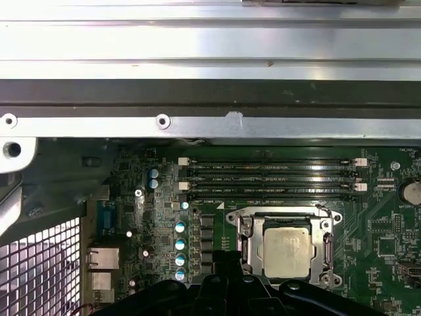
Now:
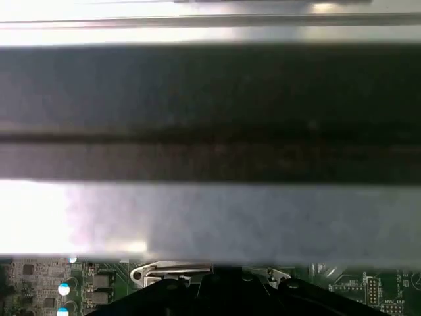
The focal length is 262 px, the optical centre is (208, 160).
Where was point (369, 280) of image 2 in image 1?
[395, 216]
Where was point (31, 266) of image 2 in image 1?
[149, 213]
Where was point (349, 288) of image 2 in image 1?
[382, 221]
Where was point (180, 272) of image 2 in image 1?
[265, 214]
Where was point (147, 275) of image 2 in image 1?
[239, 217]
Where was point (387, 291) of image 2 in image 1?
[407, 223]
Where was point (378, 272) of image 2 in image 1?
[402, 210]
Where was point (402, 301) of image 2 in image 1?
[417, 230]
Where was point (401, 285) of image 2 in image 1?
[417, 219]
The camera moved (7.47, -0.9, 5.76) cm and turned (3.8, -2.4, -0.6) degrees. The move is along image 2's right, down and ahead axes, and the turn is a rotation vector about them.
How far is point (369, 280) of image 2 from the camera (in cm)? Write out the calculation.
Match in image 1: (395, 216)
Lens distortion: small
Corrected for the turn = (395, 216) rotated by (-3.8, 2.4, 0.6) degrees = (415, 239)
Shift in x = 415 - 369 = 46 px
Pixels from centre = 415 - 208 = 207 px
Depth = (focal length * move right - pixels from centre * move ahead) / shift = (262 * 7.47 - 207 * 5.76) / 46 = (1957.14 - 1192.32) / 46 = 764.82 / 46 = 16.6 cm
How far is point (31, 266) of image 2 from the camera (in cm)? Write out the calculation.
Match in image 1: (149, 213)
Lens distortion: small
Corrected for the turn = (149, 213) rotated by (-3.8, 2.4, 0.6) degrees = (159, 230)
Shift in x = 159 - 31 = 128 px
Pixels from centre = 159 - 208 = -49 px
Depth = (focal length * move right - pixels from centre * move ahead) / shift = (262 * 7.47 - (-49) * 5.76) / 128 = (1957.14 - (-282.24)) / 128 = 2239.38 / 128 = 17.5 cm
